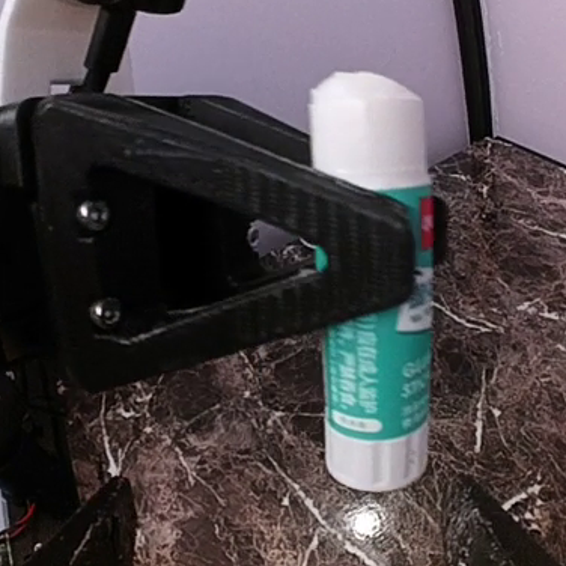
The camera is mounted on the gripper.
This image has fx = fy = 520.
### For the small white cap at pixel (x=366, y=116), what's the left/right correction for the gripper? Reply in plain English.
Should be 1.3 cm to the right.

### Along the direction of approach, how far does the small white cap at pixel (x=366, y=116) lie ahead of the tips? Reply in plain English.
Around 2.7 cm to go.

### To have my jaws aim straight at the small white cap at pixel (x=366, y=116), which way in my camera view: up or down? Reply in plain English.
The gripper should go up.

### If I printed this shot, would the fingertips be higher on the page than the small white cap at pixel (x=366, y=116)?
No.

